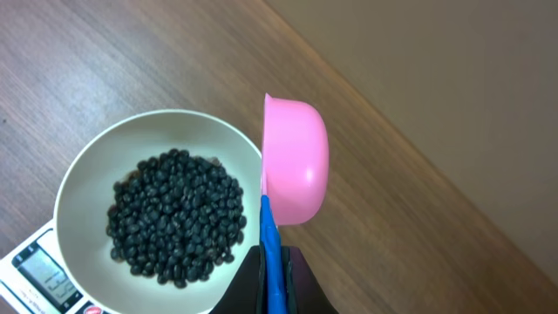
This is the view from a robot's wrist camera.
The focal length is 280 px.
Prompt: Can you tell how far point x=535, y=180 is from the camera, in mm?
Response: 363

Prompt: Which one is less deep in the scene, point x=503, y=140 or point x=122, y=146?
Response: point x=122, y=146

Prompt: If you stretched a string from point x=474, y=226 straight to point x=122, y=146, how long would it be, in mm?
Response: 505

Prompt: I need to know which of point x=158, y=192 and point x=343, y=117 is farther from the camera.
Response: point x=343, y=117

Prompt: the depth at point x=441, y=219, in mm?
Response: 428

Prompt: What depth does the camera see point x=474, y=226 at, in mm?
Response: 444

